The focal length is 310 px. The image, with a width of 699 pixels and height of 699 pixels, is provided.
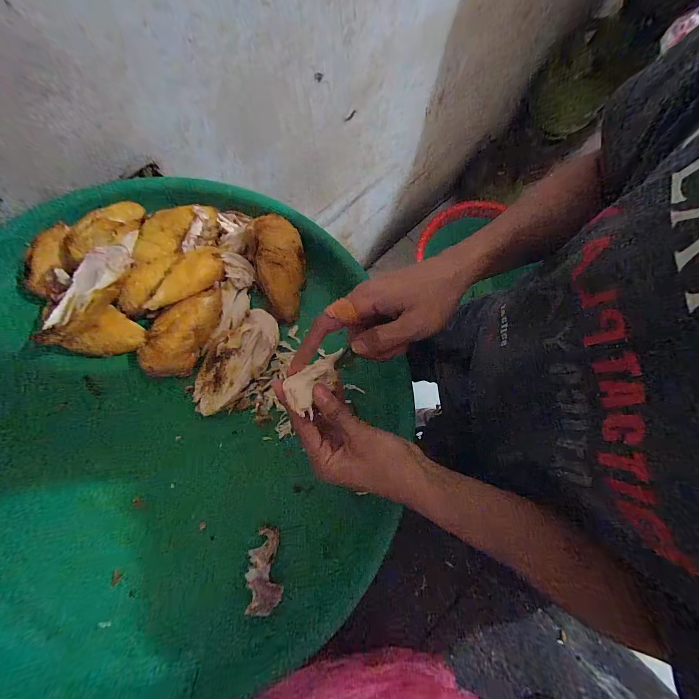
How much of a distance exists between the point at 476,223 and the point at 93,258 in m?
1.276

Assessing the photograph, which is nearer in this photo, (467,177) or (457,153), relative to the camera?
(457,153)

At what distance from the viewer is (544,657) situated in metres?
0.343

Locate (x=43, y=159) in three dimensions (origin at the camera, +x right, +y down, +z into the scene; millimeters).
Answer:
(-348, -216, 352)

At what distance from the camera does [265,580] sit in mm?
332

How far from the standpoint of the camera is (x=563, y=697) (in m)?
0.327

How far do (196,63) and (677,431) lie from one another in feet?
1.984

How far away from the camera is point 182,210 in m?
0.387

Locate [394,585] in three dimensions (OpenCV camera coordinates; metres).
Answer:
(0.050, 0.266, 0.350)

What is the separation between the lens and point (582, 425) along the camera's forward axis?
240 mm

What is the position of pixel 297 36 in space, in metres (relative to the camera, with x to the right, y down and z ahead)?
(-0.078, -0.469, 0.464)

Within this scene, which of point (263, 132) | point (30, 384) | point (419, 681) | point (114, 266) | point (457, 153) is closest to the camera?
point (419, 681)

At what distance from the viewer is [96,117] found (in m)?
0.367

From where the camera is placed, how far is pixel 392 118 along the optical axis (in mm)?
791

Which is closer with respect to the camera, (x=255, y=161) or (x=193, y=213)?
(x=193, y=213)

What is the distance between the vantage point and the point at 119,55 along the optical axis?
13.55 inches

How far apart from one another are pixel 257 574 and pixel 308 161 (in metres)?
0.738

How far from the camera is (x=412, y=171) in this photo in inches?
41.59

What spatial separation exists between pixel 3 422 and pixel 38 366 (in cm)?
7.3

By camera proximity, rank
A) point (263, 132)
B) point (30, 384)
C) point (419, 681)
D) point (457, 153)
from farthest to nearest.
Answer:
1. point (457, 153)
2. point (263, 132)
3. point (30, 384)
4. point (419, 681)

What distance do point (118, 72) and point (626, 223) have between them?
1.727ft

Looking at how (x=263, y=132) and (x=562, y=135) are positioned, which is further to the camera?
(x=562, y=135)

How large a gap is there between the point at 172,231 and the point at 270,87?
0.307 meters
